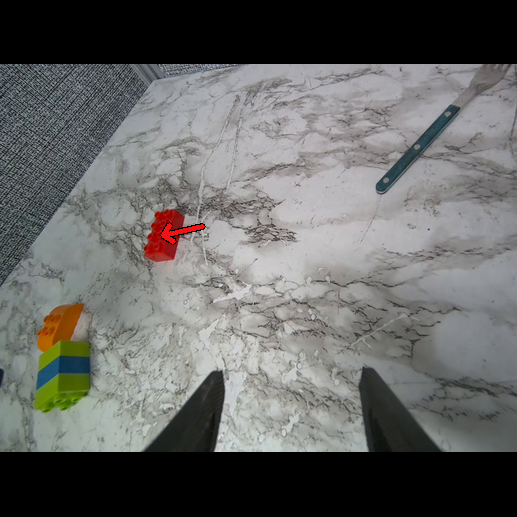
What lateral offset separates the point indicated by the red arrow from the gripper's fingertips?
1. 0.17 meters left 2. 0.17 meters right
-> 1. 0.17 meters left
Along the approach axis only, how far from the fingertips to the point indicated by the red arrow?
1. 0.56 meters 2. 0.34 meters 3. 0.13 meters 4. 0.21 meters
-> 4. 0.21 meters
